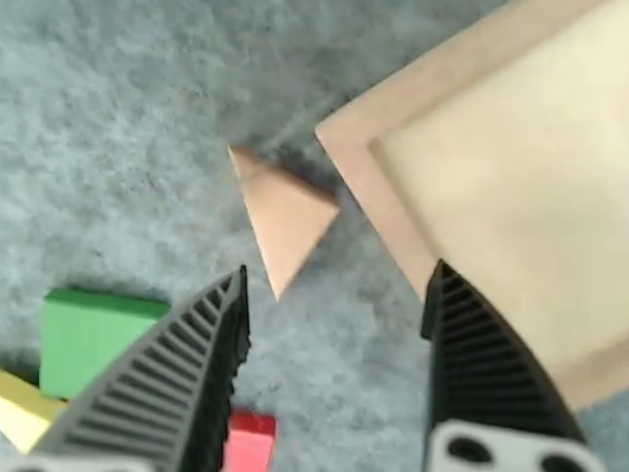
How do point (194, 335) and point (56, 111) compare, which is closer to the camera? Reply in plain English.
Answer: It looks like point (194, 335) is nearer.
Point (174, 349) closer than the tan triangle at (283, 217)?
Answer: yes
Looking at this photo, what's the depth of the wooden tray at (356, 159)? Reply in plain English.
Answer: Somewhere near 144 millimetres.
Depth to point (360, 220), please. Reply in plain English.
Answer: I'd estimate 155 millimetres.
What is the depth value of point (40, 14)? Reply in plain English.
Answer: It's roughly 131 millimetres from the lens.
